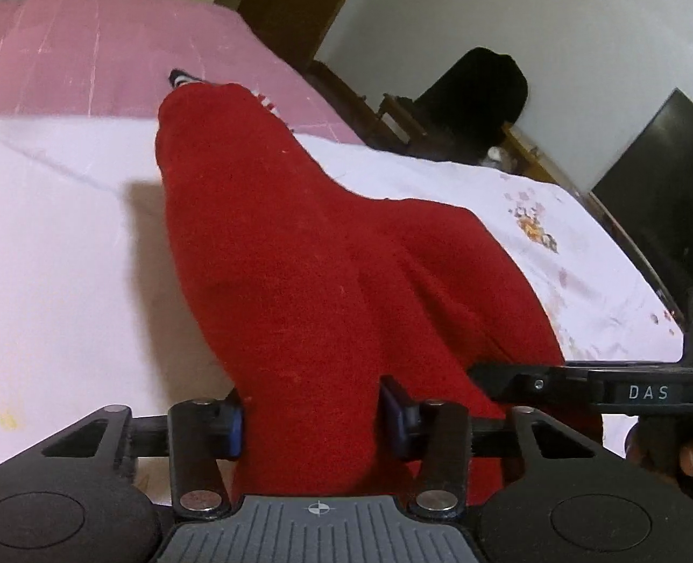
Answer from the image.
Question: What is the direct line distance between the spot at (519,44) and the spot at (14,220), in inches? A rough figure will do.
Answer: 97 in

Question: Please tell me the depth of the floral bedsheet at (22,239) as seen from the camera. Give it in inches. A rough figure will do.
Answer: 7 in

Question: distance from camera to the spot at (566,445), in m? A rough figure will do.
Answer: 0.08 m

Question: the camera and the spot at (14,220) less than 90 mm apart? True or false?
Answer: false

